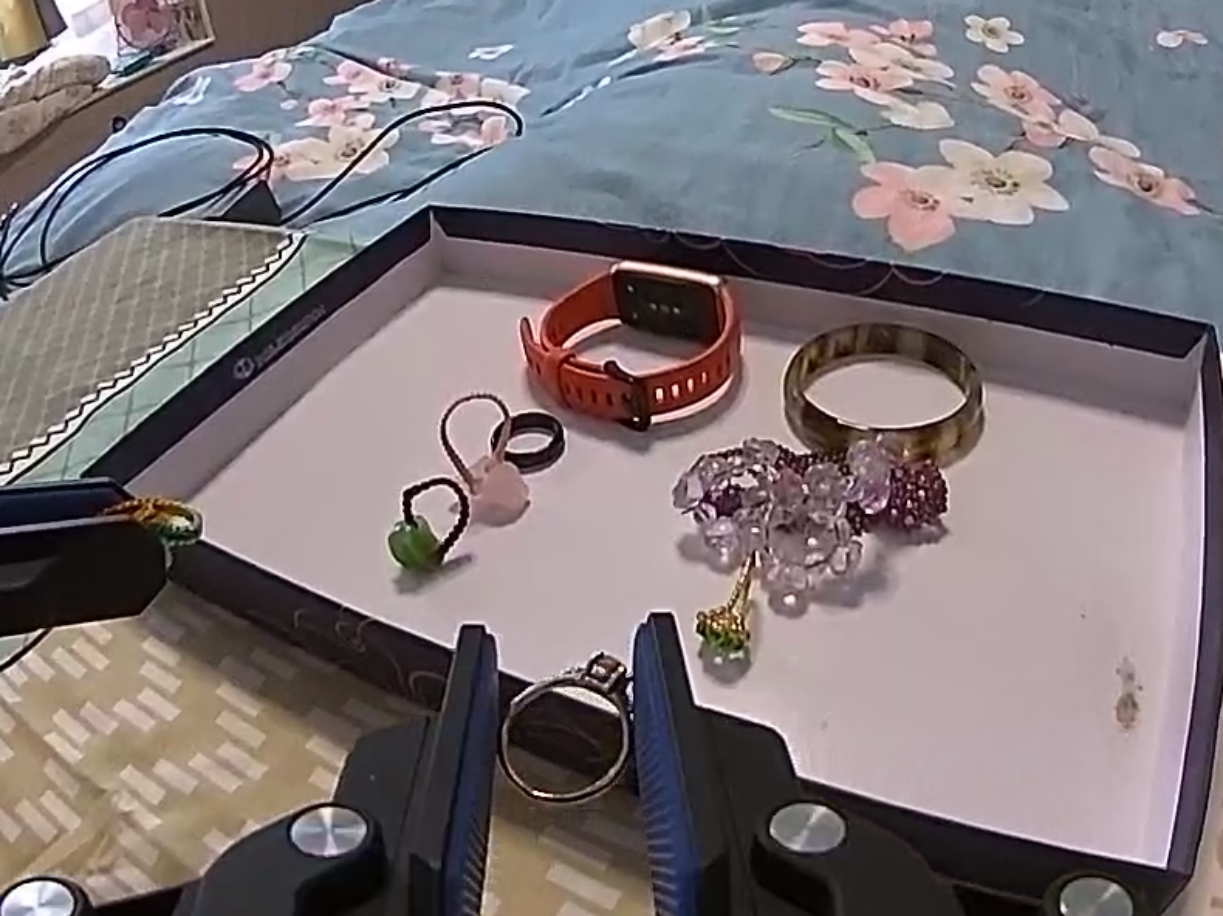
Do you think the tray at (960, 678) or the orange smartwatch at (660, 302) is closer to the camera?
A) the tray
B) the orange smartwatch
A
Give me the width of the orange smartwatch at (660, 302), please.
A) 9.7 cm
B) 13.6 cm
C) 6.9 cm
C
